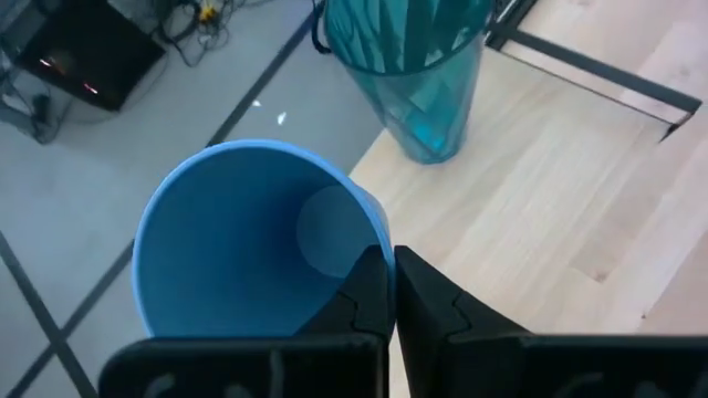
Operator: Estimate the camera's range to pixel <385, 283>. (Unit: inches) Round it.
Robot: 3
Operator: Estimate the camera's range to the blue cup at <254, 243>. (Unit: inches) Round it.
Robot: 6
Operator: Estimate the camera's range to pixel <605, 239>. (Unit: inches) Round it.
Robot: 15
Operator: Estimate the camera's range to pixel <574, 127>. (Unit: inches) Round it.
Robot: 12
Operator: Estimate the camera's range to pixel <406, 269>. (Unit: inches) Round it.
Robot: 3
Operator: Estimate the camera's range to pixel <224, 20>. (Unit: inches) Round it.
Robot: 76
